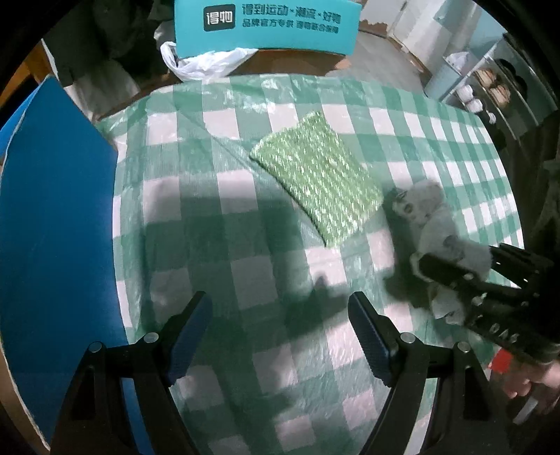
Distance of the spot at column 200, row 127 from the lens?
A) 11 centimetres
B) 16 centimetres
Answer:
B
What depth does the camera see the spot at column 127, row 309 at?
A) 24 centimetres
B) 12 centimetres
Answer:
B
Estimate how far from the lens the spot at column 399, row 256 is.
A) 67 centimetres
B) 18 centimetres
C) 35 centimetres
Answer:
B
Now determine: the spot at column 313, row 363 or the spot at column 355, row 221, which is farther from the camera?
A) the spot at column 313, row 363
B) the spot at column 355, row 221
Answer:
B
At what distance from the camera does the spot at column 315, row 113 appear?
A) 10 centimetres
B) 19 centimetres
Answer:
B
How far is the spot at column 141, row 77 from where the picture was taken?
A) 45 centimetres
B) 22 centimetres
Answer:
A
